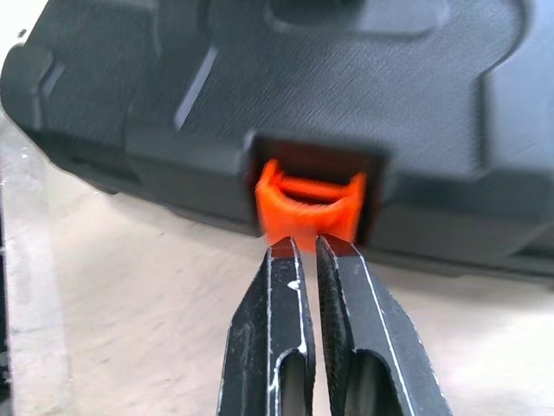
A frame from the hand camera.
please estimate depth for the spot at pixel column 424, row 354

2.3 in

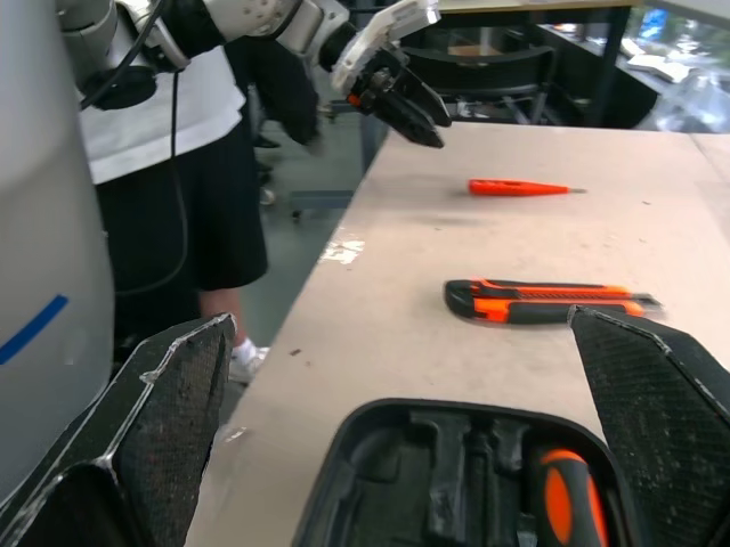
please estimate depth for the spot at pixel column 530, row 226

15.9 in

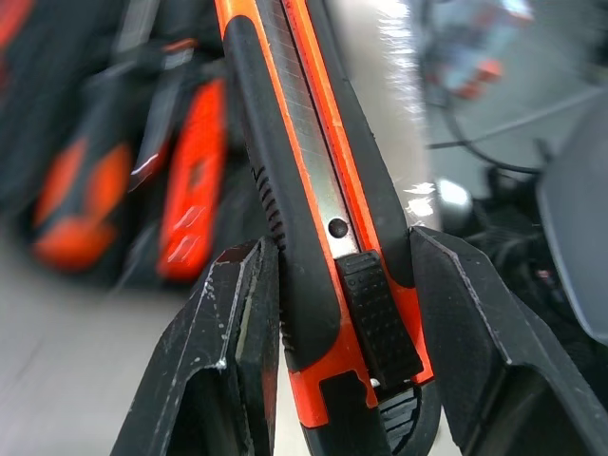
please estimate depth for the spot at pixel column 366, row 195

4.3 in

